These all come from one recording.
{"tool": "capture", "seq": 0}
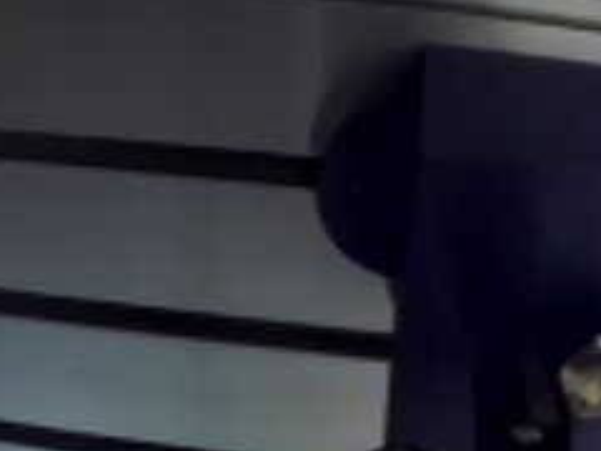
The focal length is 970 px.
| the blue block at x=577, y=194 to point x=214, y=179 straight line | 11 centimeters |
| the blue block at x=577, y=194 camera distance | 16 centimeters |
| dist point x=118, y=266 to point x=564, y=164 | 14 centimeters |
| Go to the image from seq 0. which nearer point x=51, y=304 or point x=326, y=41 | point x=326, y=41 |
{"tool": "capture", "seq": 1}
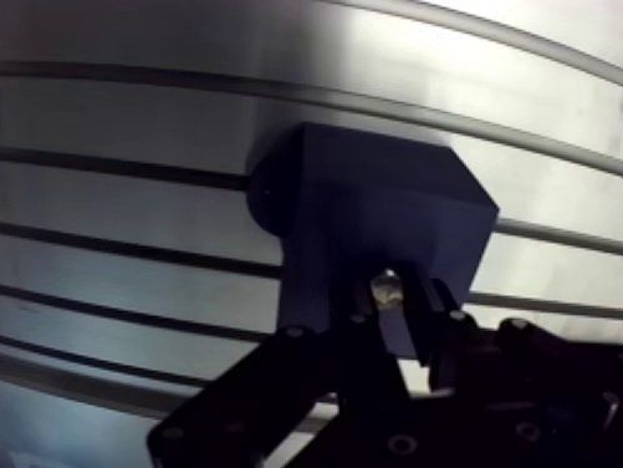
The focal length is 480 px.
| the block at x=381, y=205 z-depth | 17 centimeters |
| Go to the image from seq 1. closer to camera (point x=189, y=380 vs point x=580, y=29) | point x=580, y=29 |
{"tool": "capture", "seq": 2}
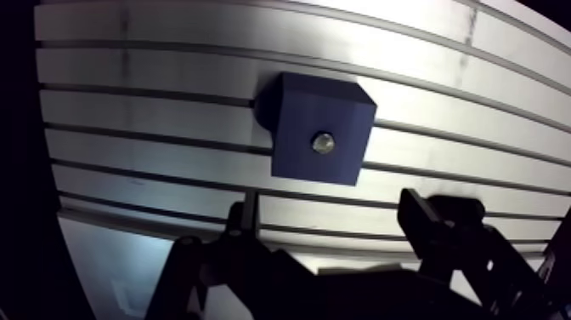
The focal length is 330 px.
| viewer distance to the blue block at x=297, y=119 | 25 centimeters |
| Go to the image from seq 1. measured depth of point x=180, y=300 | 27 centimeters |
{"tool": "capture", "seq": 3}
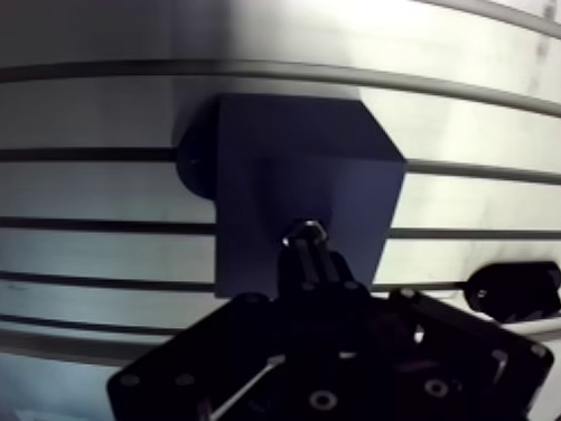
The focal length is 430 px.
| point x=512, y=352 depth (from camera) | 10 centimeters |
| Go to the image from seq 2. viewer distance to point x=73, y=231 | 39 centimeters |
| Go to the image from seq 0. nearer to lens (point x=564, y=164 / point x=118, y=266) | point x=564, y=164 |
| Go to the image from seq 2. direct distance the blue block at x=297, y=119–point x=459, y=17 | 20 centimeters |
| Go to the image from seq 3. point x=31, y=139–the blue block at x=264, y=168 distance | 14 centimeters |
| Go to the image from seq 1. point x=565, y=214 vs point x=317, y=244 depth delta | 7 centimeters |
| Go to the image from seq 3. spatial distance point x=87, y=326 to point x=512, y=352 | 30 centimeters |
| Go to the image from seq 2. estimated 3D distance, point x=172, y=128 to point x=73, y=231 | 23 centimeters |
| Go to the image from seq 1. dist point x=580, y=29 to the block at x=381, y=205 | 15 centimeters |
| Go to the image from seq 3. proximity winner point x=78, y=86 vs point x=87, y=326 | point x=78, y=86 |
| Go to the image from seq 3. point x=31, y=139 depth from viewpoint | 21 centimeters |
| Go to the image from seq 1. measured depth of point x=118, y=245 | 26 centimeters |
